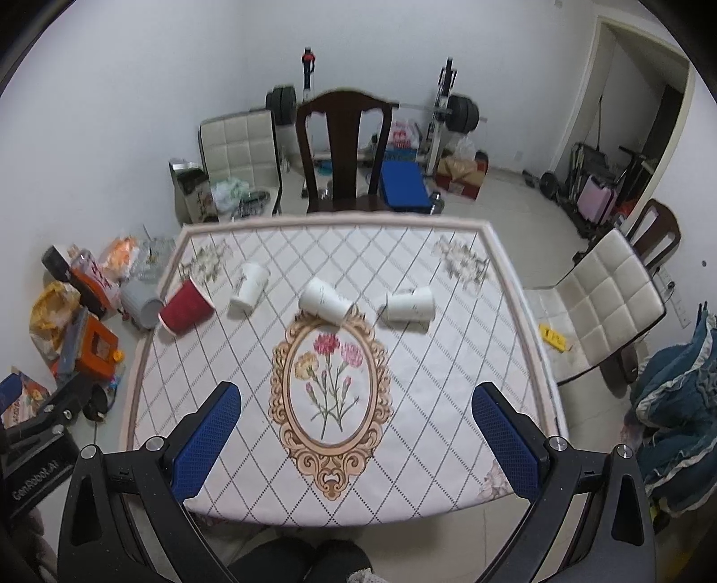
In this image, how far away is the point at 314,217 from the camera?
0.724 meters

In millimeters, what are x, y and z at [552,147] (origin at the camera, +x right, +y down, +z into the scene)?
(2112, -1680, 2039)

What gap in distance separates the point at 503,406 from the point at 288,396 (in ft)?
1.417

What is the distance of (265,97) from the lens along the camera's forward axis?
163.4 cm

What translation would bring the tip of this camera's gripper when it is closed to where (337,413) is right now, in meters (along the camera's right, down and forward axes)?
(-0.033, 0.153, 0.321)

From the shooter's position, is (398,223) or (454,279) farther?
(398,223)

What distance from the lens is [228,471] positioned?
1.233 feet

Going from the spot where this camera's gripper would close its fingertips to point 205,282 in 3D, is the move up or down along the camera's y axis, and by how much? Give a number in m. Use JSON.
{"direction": "up", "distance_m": 0.089}

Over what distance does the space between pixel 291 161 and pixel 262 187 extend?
43.22 inches

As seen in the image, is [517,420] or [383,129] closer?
[517,420]

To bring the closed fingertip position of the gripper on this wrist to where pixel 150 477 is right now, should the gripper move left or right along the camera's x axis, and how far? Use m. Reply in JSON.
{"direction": "left", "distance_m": 0.058}

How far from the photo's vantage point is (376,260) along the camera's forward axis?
2.113 ft

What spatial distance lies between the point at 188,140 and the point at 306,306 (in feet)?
3.872

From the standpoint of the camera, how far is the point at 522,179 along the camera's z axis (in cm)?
239.4

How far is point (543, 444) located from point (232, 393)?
120 millimetres

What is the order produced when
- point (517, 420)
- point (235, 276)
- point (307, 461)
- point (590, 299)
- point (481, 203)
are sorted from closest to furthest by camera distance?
1. point (517, 420)
2. point (307, 461)
3. point (235, 276)
4. point (590, 299)
5. point (481, 203)

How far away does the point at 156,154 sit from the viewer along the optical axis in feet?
2.523

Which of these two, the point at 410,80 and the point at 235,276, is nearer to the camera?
the point at 235,276

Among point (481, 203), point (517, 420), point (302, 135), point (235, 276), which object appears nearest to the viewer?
point (517, 420)

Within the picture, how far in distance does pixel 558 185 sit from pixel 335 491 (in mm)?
3203

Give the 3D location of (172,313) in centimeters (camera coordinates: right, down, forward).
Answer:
(-37.9, 2.0, 47.7)

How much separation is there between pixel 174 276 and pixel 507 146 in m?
2.911

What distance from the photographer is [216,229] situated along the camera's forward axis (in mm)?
696

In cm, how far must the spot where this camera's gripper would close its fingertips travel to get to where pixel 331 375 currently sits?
37.5

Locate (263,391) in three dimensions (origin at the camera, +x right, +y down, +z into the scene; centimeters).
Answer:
(-16.8, 15.8, 46.4)

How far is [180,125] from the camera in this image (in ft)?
2.877

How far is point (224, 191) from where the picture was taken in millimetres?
1138
